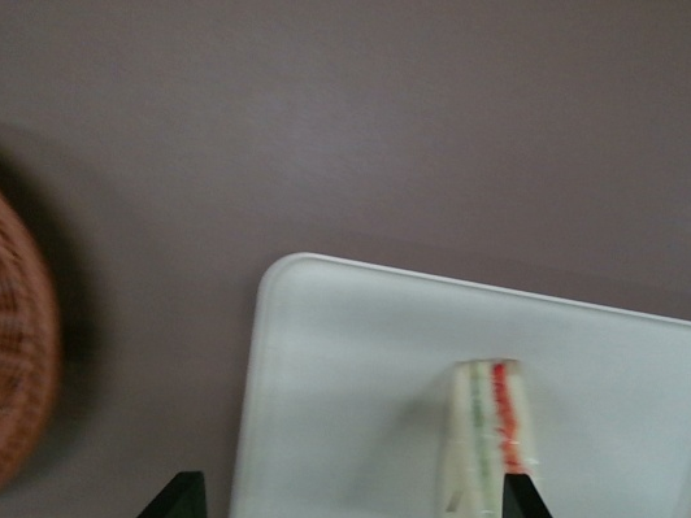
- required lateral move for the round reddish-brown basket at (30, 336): left
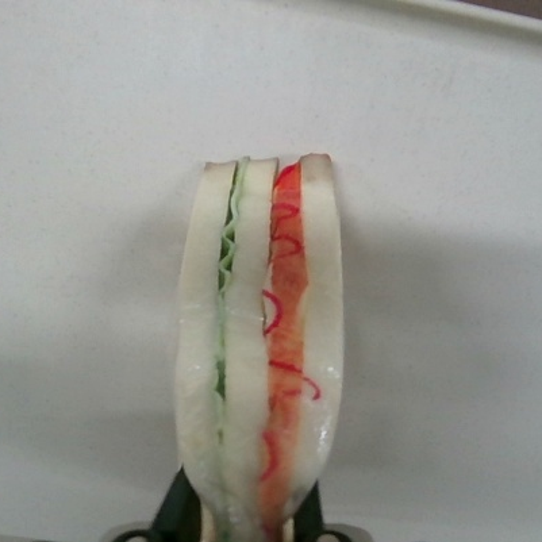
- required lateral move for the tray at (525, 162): right
